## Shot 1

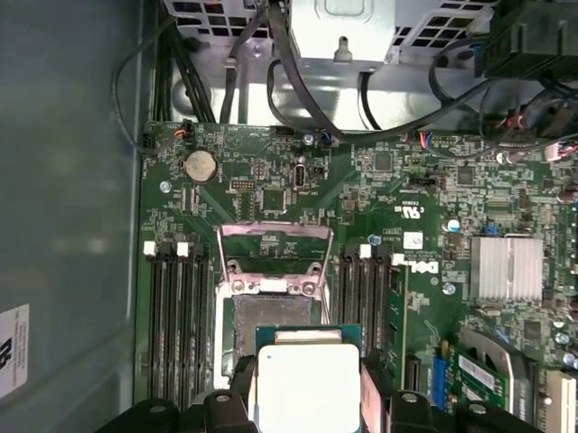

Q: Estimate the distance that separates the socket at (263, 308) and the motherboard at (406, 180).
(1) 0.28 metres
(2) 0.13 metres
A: (2) 0.13 metres
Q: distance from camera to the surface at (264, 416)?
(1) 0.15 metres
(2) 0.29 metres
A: (1) 0.15 metres
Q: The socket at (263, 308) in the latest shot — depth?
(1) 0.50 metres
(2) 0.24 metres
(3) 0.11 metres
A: (2) 0.24 metres
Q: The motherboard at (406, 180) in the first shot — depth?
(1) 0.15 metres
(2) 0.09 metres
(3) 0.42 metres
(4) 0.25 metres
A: (4) 0.25 metres
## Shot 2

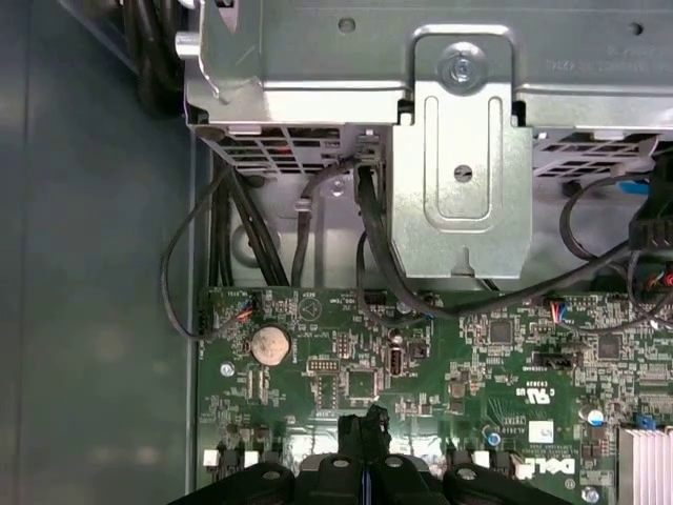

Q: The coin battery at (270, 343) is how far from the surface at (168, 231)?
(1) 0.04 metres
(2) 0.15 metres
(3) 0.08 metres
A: (3) 0.08 metres
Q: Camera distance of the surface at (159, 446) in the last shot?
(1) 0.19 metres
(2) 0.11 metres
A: (1) 0.19 metres
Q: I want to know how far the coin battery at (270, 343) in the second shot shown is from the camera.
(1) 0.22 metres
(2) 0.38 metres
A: (1) 0.22 metres
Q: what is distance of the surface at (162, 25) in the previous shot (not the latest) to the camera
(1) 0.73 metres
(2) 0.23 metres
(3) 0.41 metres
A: (2) 0.23 metres
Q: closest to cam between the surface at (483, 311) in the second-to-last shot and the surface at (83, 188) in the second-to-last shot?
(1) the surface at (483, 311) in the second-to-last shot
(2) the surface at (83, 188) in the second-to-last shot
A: (2) the surface at (83, 188) in the second-to-last shot
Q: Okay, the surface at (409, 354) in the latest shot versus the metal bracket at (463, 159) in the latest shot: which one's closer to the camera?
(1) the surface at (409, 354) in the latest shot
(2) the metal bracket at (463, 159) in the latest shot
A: (2) the metal bracket at (463, 159) in the latest shot
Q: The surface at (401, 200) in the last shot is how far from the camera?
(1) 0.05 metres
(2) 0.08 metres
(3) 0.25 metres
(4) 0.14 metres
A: (4) 0.14 metres
